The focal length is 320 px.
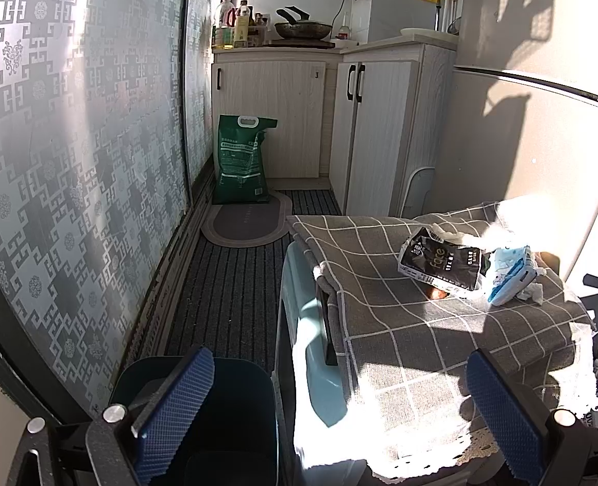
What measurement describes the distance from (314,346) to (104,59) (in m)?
0.606

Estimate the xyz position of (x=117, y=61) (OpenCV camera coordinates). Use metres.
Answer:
(-0.379, -0.367, 0.487)

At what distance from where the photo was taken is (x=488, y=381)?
7.9 cm

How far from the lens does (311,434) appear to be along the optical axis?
0.246 m

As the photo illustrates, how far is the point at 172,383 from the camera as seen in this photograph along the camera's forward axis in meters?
0.082

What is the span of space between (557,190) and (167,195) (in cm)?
94.5

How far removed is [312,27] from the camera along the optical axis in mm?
1337

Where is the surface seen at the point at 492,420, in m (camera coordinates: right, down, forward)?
(0.058, 0.054, 0.072)

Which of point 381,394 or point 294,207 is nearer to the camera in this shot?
point 381,394

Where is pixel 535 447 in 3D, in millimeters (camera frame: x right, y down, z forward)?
(55, 49, 48)

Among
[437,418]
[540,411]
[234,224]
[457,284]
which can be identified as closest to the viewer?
[540,411]

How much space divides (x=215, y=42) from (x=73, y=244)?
1.224 m

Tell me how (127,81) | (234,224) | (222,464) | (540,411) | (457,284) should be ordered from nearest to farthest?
(540,411) → (457,284) → (222,464) → (127,81) → (234,224)

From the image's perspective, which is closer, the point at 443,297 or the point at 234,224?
the point at 443,297

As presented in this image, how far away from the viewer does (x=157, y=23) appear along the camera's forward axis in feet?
2.072

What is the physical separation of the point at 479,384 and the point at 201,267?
3.414ft

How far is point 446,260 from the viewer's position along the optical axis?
0.897 ft

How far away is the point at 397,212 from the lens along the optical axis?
0.740 meters

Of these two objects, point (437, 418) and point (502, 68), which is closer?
point (437, 418)

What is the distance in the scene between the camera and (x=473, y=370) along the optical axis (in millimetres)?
90

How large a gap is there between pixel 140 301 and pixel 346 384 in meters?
0.632

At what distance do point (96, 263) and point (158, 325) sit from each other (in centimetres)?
29.9

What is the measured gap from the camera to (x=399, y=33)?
1225 millimetres
